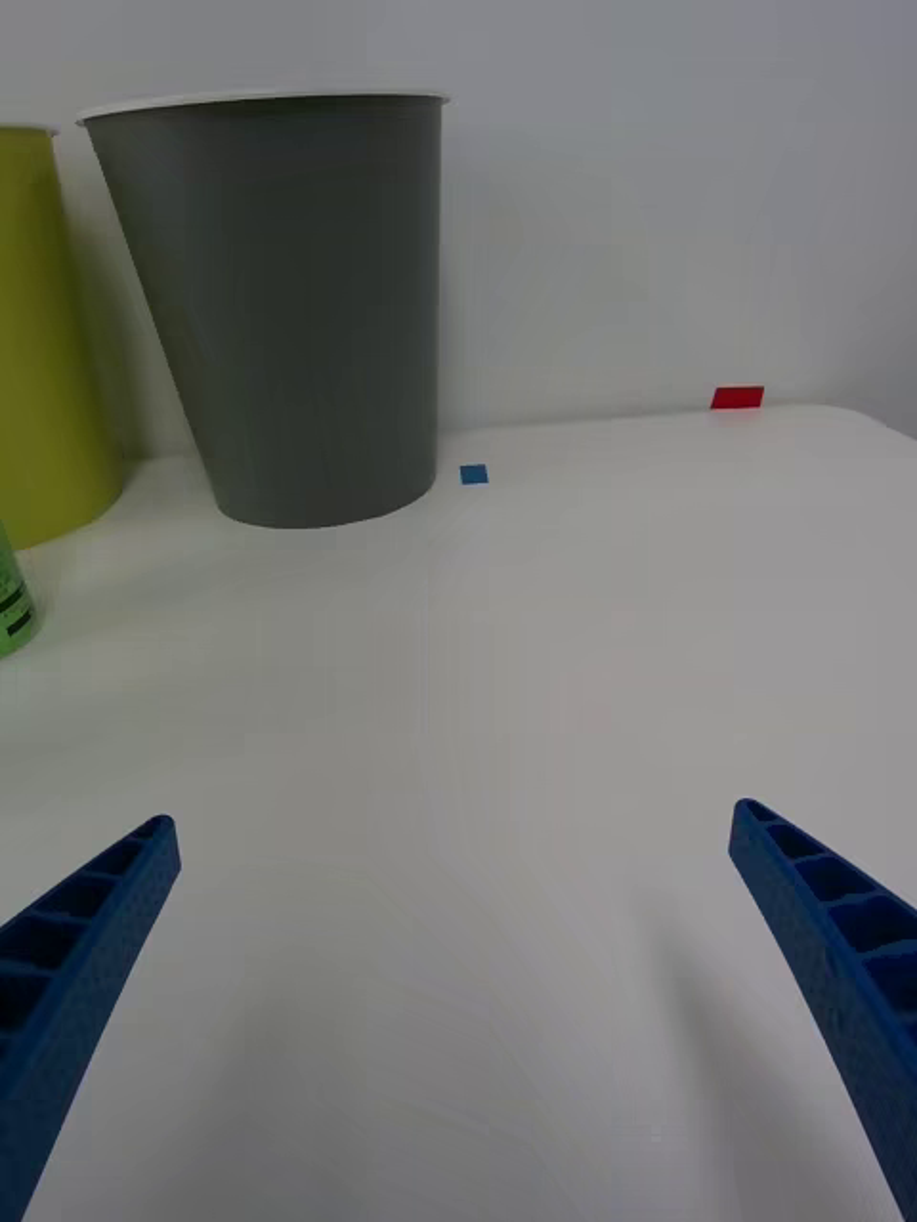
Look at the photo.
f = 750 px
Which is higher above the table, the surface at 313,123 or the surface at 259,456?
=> surface at 313,123
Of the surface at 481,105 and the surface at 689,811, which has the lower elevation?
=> surface at 689,811
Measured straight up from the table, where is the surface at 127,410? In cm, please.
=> 4.1
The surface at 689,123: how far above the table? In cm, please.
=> 21.2
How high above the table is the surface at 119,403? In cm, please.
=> 4.7
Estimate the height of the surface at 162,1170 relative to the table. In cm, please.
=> 0.0
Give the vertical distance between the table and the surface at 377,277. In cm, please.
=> 14.3
